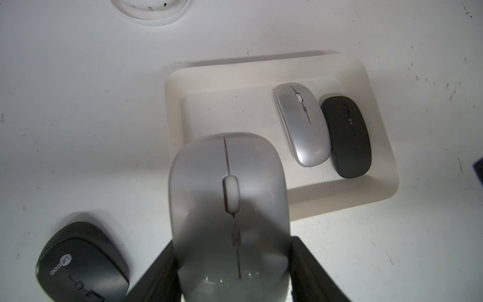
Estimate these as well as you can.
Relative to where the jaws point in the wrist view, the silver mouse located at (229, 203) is 1.5 inches up.
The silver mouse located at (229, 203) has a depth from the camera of 2.7 inches.
